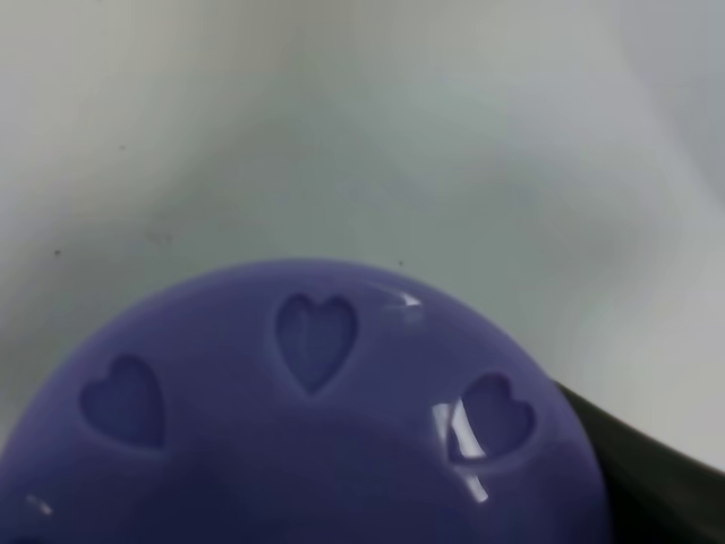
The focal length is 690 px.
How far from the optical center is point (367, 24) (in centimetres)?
19.4

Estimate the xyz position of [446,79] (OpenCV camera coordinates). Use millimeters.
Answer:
(23, -54, 194)

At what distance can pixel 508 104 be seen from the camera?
0.641ft

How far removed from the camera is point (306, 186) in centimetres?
18.4

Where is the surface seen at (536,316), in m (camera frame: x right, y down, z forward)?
(0.046, 0.012, 0.186)

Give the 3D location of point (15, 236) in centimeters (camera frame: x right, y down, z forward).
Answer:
(-8.6, -0.9, 17.1)

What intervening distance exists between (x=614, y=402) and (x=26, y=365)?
14.8 centimetres

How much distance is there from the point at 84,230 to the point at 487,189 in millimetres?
106

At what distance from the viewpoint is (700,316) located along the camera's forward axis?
0.632 feet

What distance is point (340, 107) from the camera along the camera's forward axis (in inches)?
7.43

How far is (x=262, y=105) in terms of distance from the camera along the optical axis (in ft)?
0.610

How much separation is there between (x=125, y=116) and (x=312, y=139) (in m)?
0.048

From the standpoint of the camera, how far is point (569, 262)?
190 mm

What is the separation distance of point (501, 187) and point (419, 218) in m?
0.025

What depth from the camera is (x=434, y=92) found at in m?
0.192

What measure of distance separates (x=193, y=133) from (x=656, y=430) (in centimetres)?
14.5

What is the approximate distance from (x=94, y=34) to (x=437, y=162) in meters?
0.097

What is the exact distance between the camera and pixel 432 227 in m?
0.187
